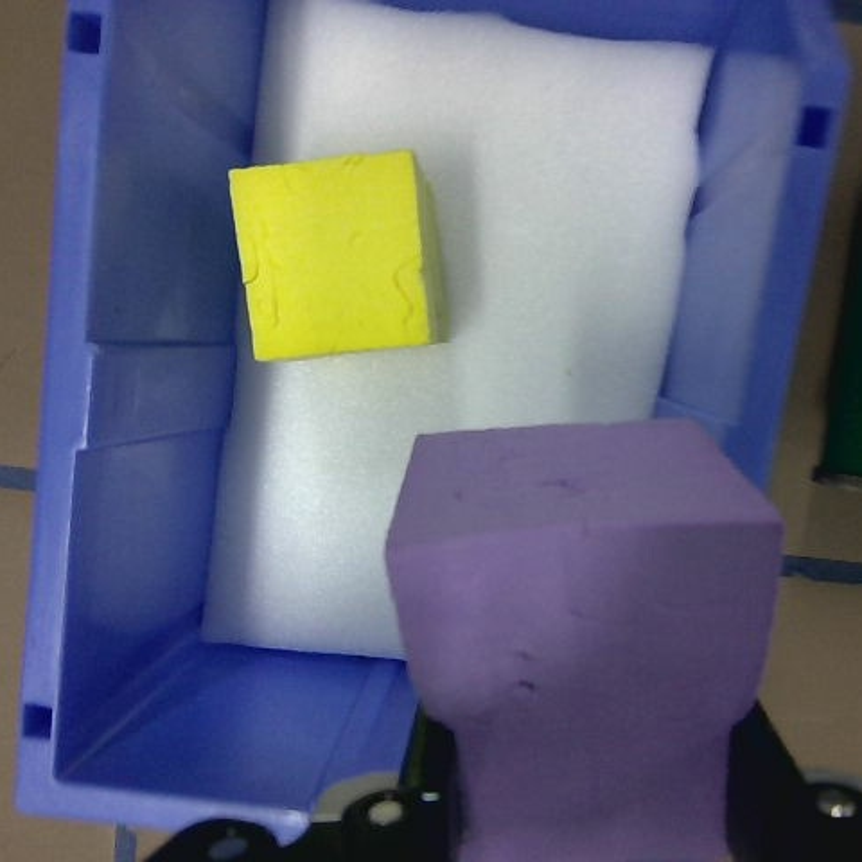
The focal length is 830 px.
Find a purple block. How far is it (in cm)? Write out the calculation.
Position in the image: (582, 570)
Edges: (404, 641), (765, 641)
Apparent size = 765 − 404 = 361 px
Physical size ≈ 5.4 cm
Depth = focal length × physical size / apparent size = 830 × 5.4 / 361 = 12.4 cm
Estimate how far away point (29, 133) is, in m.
0.346
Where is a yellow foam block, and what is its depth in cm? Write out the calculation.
Position in the image: (336, 232)
Edges: (326, 160), (350, 350)
Apparent size = √((350 − 326)² + (350 − 160)²) = 192 px
Physical size ≈ 6.0 cm
Depth = focal length × physical size / apparent size = 830 × 6.0 / 192 = 25.9 cm
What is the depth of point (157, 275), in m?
0.257
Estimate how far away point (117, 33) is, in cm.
21.6
